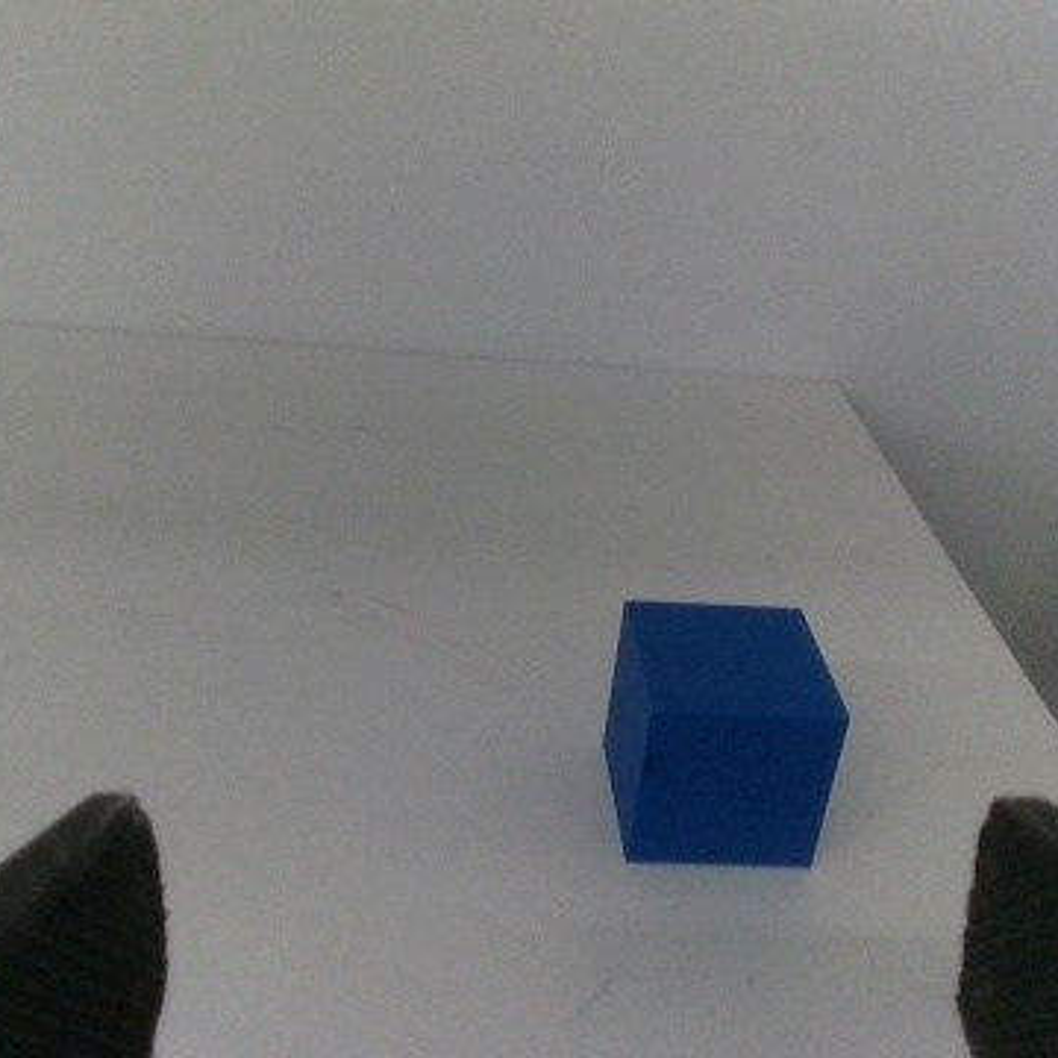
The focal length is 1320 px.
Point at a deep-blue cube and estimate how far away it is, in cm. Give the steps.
Pixel: (727, 718)
Endpoints: (719, 861), (732, 606)
Size in pixels = √((732 − 719)² + (861 − 606)²) = 255 px
Physical size ≈ 6.7 cm
Depth = focal length × physical size / size in pixels = 1320 × 6.7 / 255 = 34.7 cm
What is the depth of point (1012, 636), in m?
0.72
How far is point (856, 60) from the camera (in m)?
0.58
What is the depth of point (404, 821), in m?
0.35
